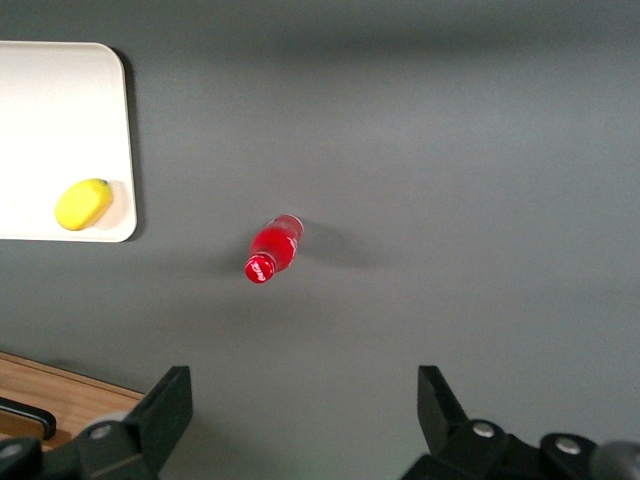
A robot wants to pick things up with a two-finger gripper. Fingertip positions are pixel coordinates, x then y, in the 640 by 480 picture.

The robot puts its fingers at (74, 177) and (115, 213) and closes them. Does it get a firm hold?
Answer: Yes

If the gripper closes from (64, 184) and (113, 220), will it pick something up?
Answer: Yes

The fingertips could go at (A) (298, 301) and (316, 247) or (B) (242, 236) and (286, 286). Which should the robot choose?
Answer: B

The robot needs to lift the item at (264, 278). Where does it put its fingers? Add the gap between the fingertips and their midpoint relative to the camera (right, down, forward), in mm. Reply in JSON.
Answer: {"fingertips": [[252, 227], [285, 290]], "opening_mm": 74, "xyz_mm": [-57, 20, 396]}

